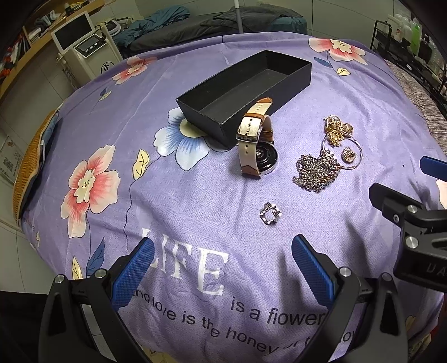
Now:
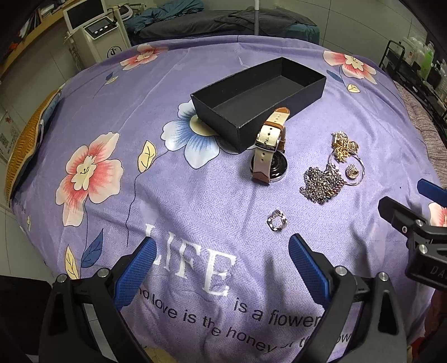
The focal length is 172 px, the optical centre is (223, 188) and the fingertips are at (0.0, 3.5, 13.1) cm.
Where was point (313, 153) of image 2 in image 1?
[305, 140]
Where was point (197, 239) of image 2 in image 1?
[188, 238]
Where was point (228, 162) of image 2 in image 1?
[218, 160]
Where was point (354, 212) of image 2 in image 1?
[354, 197]
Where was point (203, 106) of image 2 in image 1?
[188, 109]
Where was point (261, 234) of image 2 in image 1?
[255, 229]
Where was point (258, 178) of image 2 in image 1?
[248, 172]
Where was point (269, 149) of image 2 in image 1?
[251, 140]
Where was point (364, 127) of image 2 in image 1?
[357, 108]
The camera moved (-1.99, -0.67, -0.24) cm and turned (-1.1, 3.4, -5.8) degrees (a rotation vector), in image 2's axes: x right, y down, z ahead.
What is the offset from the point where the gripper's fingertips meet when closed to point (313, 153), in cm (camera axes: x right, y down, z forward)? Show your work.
Match in image 1: (305, 140)
Lens distortion: too large to triangulate
Estimated depth ≈ 18.3 cm
Right of the camera ≈ 10.9 cm
Down from the camera ≈ -4.2 cm
From the fingertips = (right, down, depth) - fingertips = (10.9, -4.2, 18.3) - (0.0, 3.5, 13.1) = (10.9, -7.7, 5.2) cm
Between the fingers? no
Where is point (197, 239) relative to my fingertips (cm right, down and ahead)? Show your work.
Match in image 1: (188, 238)
Lens distortion: small
Without the rotation = (188, 238) rotated by (1.1, -3.4, 5.8) degrees = (173, 231)
Parallax in x = 173 - 197 = -24 px
Pixels from centre = 173 - 223 = -50 px
Depth = (focal length · move right - pixels from centre · move ahead) / parallax = (172 · (-1.99) - (-50) · (-0.24)) / (-24) = (-342.28 - 12) / (-24) = -354.28 / (-24) = 14.8 cm
Right of the camera = (x - centre x) · depth / focal length = (197 - 223) · 14.8 / 172 = -2.2 cm
Down from the camera = (y - centre y) · depth / focal length = (239 - 188) · 14.8 / 172 = 4.4 cm
From the fingertips = (right, down, depth) - fingertips = (-2.2, 4.4, 14.8) - (0.0, 3.5, 13.1) = (-2.2, 0.9, 1.7) cm
Between the fingers? maybe
